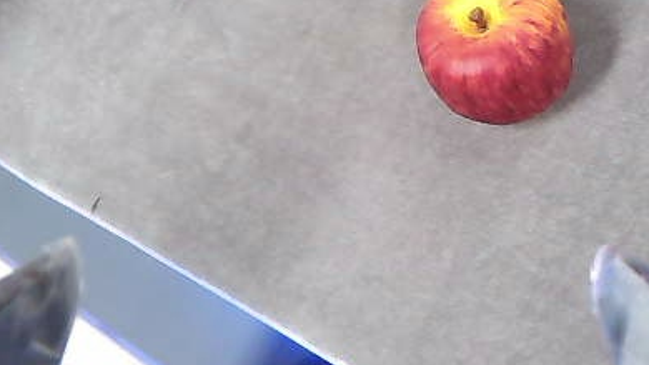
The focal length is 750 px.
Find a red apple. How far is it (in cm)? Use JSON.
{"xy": [495, 44], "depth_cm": 33.1}
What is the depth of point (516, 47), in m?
0.328
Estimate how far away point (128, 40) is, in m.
0.506
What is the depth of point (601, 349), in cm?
32.8
